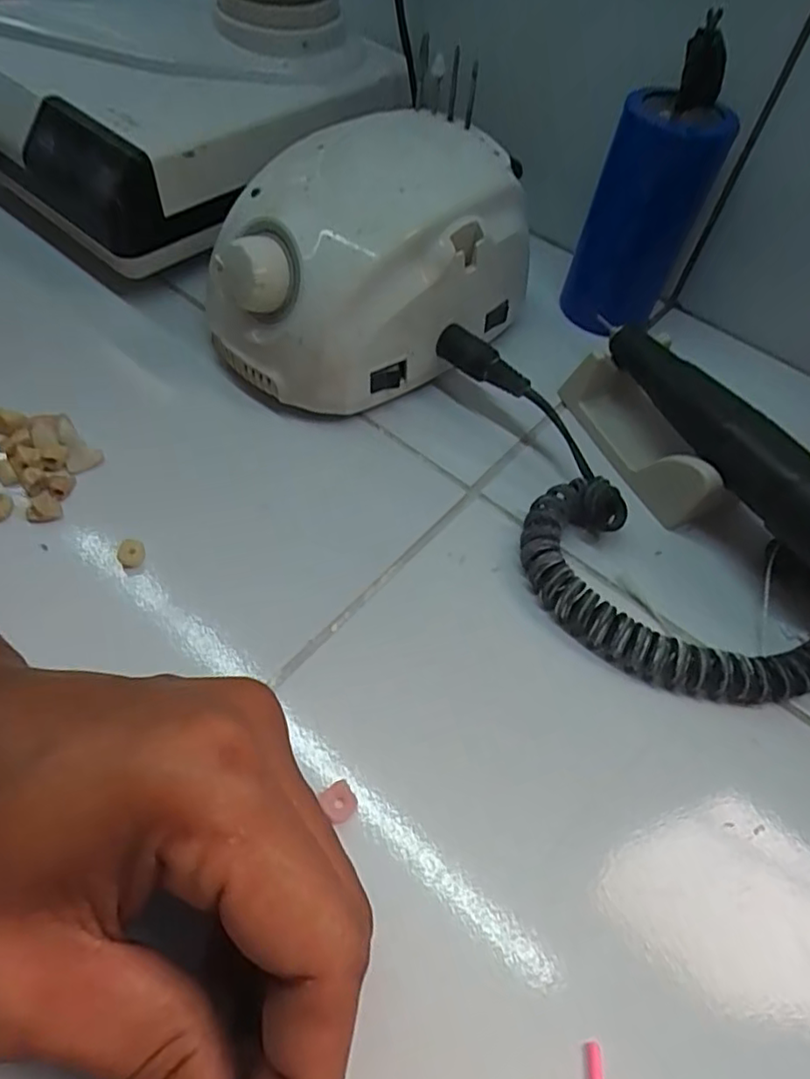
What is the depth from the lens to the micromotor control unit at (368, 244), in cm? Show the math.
Edge pixels: (207, 269), (528, 269)
Actual span across the line of sight ~ 14.6 cm
Span in the image = 528 - 207 = 321 px
Focal length ~ 620 px
Depth = focal length * actual span / span in the image = 620 * 14.6 / 321 = 28.2 cm
